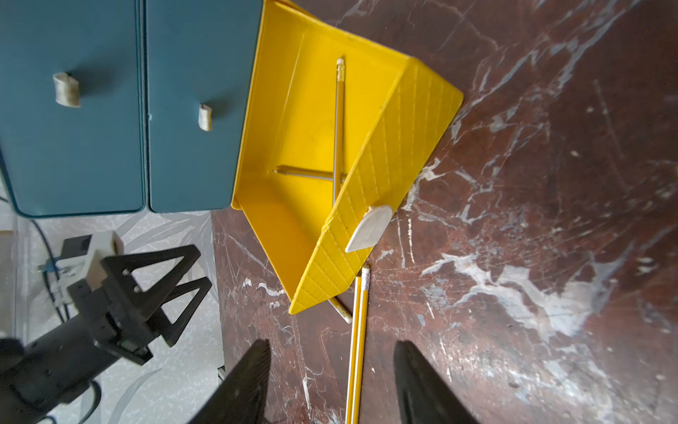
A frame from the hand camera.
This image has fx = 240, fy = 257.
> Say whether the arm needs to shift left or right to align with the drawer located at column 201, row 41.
left
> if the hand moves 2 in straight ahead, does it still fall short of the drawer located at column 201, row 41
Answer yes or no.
Yes.
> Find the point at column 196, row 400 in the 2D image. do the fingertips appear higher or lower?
Higher.
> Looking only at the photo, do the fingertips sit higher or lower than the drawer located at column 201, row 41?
Lower.
